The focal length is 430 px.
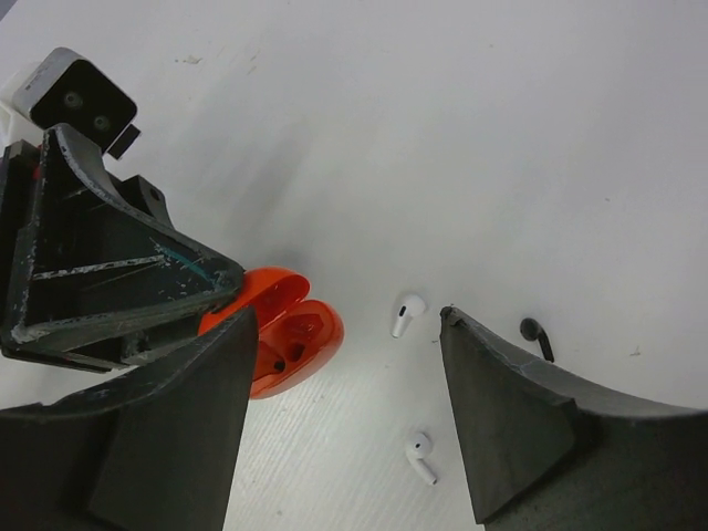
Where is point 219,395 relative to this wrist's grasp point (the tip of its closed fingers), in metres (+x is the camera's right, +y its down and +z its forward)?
(-0.031, 0.015, -0.043)

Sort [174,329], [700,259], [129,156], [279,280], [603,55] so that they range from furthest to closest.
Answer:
[129,156]
[603,55]
[700,259]
[174,329]
[279,280]

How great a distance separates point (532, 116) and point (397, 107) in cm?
10.6

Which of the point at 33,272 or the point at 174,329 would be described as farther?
the point at 174,329

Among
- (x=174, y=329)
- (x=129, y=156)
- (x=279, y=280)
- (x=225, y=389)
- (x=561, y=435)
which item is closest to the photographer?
(x=561, y=435)

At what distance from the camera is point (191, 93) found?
405mm

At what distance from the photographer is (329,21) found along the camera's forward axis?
1.299 feet

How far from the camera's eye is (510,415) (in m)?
0.086

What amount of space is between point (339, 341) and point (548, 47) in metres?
0.315

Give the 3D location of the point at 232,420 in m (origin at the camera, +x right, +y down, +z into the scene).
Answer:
(-0.033, 0.042, 0.118)

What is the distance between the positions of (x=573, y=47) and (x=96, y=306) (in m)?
0.377

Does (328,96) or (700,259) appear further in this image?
(328,96)

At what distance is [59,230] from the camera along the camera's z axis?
0.567 feet

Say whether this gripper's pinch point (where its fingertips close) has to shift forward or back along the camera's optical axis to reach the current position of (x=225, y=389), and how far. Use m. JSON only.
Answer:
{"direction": "back", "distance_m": 0.039}

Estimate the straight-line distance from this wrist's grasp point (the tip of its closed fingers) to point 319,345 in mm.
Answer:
19

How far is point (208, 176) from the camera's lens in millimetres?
375

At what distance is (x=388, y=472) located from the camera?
28.3 cm

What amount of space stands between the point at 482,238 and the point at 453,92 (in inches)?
5.03

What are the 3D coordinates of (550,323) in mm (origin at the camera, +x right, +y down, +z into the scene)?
(132, 38, 289)

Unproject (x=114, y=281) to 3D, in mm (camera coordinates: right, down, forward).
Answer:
(-91, 6, 163)

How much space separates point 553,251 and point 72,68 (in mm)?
304

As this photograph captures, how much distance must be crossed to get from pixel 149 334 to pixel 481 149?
266 mm

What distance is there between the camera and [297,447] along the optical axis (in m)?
0.299

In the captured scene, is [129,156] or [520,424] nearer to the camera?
[520,424]

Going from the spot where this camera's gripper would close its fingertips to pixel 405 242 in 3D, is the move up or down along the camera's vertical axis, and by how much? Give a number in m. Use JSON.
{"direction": "up", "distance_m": 0.035}

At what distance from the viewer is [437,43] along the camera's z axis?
36.6 centimetres

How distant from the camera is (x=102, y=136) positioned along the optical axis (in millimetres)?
234
